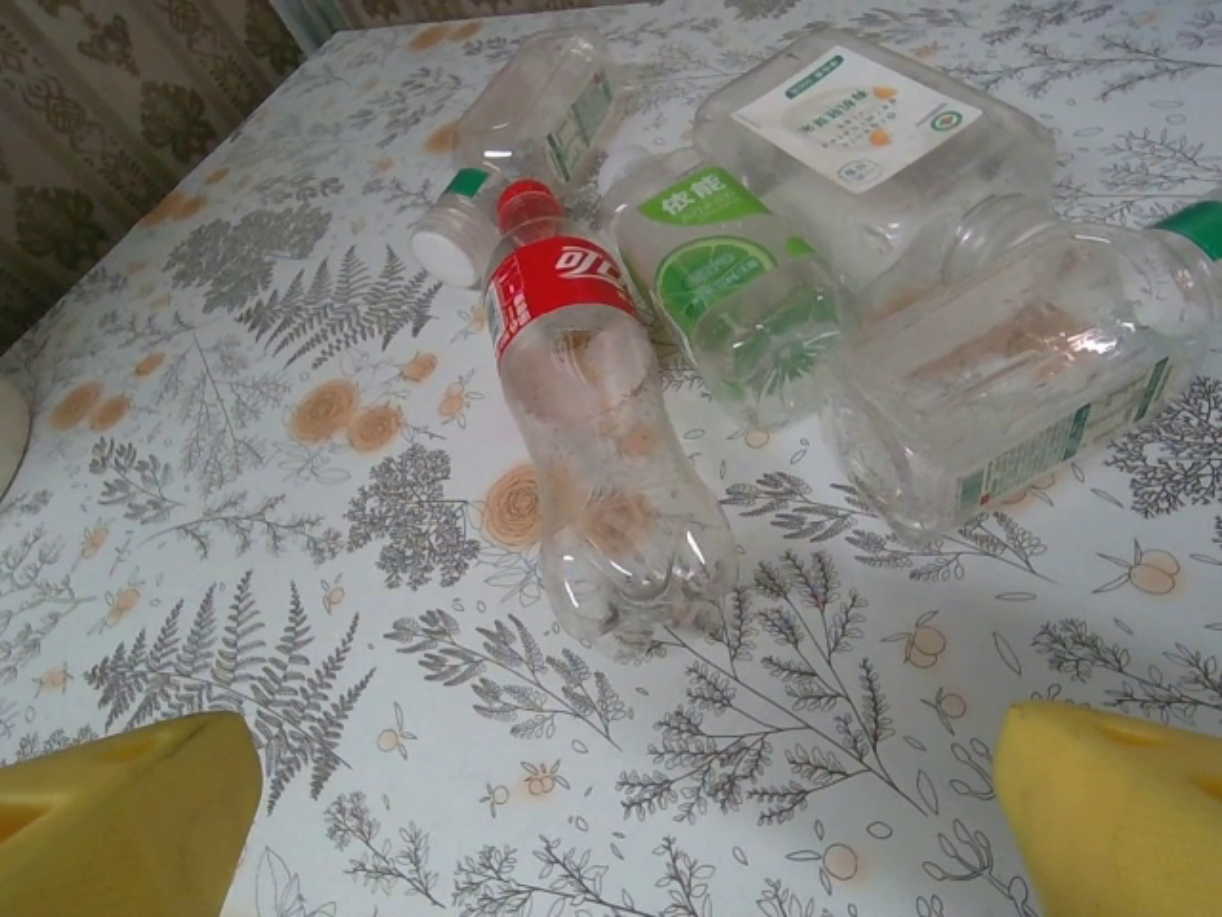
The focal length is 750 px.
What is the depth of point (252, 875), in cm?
25.8
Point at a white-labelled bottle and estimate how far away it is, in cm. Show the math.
Pixel: (745, 295)
Opposite edges: (661, 317), (788, 228)
Size in pixels = √((788 − 661)² + (317 − 228)²) = 155 px
Actual size ≈ 5.7 cm
Distance = focal length × actual size ÷ size in pixels = 750 × 5.7 ÷ 155 = 27.6 cm
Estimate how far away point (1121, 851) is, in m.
0.072
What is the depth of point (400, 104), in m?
0.572
